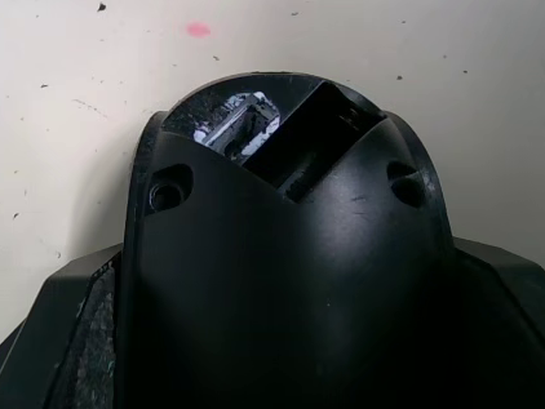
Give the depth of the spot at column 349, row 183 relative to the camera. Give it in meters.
Close to 0.089 m.
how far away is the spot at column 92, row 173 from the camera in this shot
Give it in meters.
Estimated at 0.113 m.
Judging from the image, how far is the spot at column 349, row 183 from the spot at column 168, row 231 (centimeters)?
Just about 3.2 cm.
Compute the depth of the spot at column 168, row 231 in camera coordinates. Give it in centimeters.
I'd say 8.2 cm.
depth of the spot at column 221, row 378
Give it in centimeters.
7.3 cm from the camera.
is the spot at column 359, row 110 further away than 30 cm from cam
no
